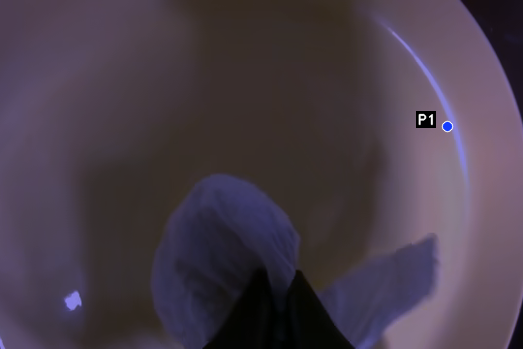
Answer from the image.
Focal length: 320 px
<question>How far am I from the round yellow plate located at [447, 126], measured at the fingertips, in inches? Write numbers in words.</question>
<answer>Three inches</answer>
